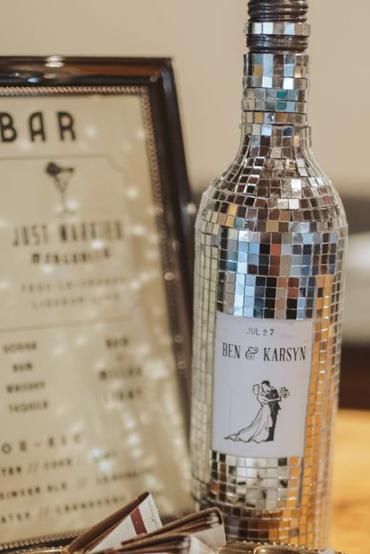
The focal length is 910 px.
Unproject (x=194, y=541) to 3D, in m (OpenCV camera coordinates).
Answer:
(0.01, 0.16, 0.54)

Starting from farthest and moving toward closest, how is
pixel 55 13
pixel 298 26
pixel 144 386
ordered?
pixel 55 13 > pixel 144 386 > pixel 298 26

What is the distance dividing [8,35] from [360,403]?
0.71 m

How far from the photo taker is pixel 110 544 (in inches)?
22.5

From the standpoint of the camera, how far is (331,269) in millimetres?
678

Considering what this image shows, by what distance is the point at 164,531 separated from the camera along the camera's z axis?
1.83ft

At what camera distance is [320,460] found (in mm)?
699

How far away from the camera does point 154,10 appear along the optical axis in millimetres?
1200

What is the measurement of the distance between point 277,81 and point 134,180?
0.62ft

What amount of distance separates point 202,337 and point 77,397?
131mm

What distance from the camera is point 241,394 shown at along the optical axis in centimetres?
66

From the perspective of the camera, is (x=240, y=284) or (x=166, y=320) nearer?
(x=240, y=284)

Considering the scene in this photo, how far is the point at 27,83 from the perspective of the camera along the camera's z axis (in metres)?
0.76

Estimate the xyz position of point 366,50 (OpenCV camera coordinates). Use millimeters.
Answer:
(254, -317, 1309)

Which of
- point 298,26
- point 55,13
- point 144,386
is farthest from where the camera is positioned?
point 55,13

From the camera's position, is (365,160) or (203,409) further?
(365,160)

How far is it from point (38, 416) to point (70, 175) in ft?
0.68

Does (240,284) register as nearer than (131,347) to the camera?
Yes

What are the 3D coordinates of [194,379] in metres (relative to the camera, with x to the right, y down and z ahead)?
(0.01, 0.08, 0.72)

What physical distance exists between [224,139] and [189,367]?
56 cm

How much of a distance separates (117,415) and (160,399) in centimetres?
4

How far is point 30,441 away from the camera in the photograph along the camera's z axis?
0.73m

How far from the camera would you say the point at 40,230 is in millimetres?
758
